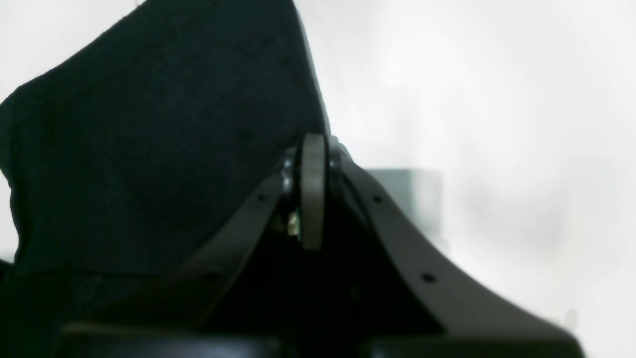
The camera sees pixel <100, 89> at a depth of 14 centimeters.
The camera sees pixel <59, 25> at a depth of 15 centimeters.
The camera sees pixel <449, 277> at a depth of 6 centimeters.
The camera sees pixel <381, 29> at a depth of 12 centimeters.
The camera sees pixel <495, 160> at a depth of 12 centimeters.
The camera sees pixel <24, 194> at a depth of 15 centimeters.
